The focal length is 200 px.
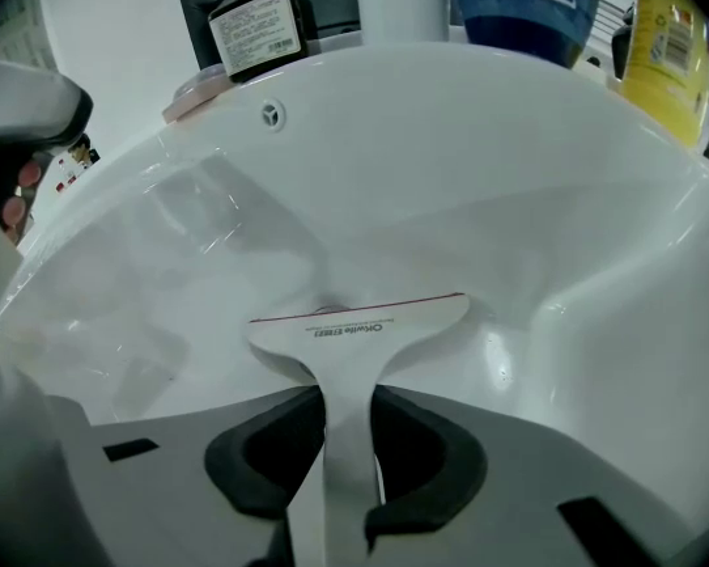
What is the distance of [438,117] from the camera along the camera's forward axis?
0.078 m

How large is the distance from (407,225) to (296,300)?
0.346ft

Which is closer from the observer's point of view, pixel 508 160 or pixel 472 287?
pixel 508 160

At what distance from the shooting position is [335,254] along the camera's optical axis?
0.166 m

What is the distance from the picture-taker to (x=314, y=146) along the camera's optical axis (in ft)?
0.399

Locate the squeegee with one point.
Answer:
(359, 330)

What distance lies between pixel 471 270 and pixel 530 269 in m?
0.039

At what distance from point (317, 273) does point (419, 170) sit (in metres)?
0.111

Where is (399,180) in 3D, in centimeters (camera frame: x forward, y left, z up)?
(11.2, -2.8, 6.3)

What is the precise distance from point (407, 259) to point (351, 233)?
49mm

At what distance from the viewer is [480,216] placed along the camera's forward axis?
0.332 ft

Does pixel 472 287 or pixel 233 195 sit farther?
pixel 233 195

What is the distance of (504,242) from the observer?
0.335 feet

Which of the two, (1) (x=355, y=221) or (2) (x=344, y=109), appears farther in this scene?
(1) (x=355, y=221)

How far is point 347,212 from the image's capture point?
0.146 meters

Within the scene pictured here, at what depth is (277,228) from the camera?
0.586 feet

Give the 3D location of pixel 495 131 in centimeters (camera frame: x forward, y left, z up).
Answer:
(6.9, -6.7, 7.3)

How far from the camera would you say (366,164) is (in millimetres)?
115
